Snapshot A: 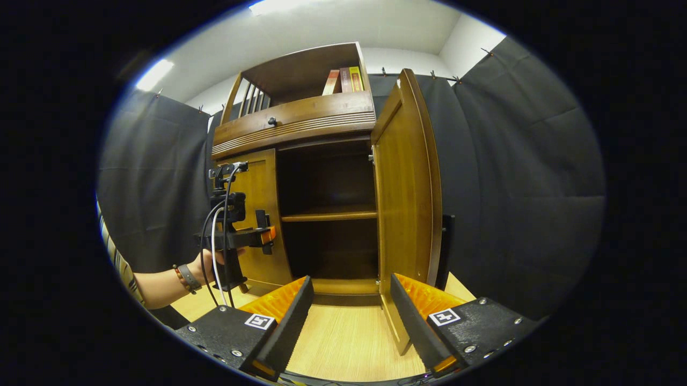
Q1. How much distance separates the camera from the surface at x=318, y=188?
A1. Roughly 0.828 metres.

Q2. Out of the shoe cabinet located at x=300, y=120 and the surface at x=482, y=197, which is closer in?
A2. The shoe cabinet located at x=300, y=120 is nearer the lens.

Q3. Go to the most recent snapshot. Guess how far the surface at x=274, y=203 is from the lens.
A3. Maybe 0.474 metres.

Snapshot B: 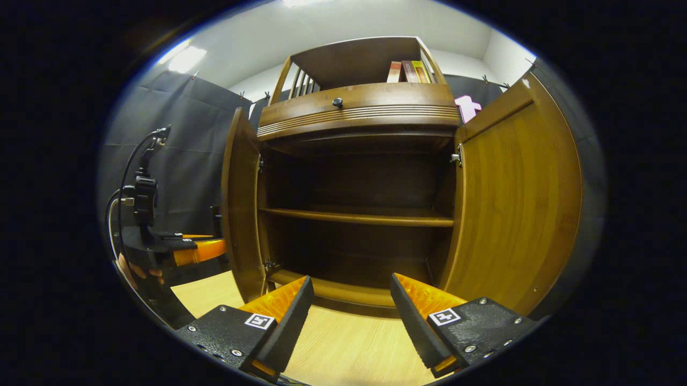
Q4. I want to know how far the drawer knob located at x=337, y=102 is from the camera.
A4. I'd estimate 0.373 metres.

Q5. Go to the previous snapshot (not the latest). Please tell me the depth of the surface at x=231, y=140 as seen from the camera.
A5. Roughly 0.466 metres from the viewpoint.

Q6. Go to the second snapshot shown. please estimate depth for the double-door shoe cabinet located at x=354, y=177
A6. Close to 0.768 metres.

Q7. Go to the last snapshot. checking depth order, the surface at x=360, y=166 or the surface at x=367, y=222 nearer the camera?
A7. The surface at x=367, y=222 is in front.

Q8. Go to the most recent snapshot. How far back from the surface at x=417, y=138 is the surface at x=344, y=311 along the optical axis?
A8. Roughly 0.106 metres.

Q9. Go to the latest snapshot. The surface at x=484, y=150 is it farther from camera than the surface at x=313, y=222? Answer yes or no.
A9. No

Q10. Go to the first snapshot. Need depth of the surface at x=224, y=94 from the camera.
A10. Maybe 1.117 metres.

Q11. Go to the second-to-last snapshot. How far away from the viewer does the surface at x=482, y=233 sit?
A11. About 0.813 metres from the camera.

